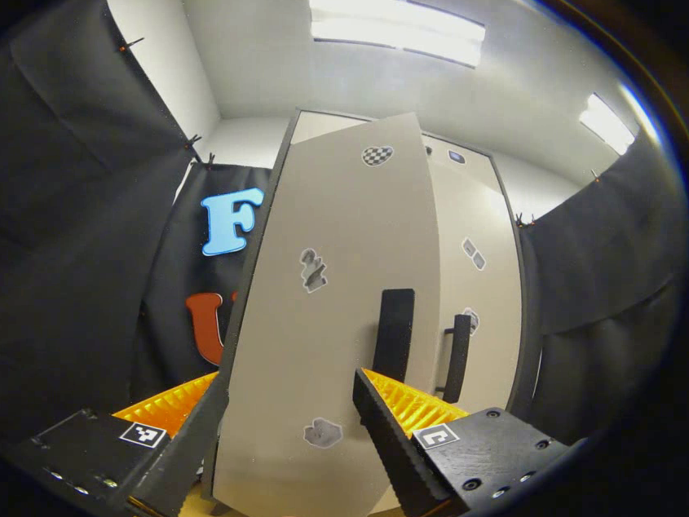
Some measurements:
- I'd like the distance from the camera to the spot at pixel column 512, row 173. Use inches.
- 69.9in.
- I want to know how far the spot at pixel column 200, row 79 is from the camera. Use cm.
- 133.7cm.
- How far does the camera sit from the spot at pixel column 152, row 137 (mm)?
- 687mm.
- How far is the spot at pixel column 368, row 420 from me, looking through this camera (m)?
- 0.114m.
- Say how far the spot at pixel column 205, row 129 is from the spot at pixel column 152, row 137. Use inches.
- 53.1in.
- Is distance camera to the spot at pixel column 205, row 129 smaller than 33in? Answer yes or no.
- No.
